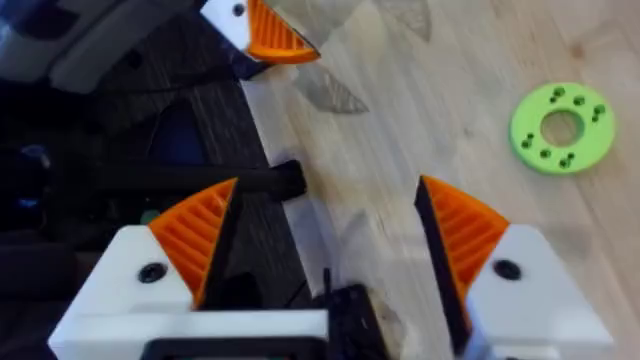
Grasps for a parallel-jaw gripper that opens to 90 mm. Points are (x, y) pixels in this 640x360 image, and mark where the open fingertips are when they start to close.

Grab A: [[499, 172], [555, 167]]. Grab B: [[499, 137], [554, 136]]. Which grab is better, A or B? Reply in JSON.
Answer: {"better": "B", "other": "finger_hits_object"}

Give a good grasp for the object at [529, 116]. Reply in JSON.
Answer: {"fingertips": [[523, 88], [556, 129]]}

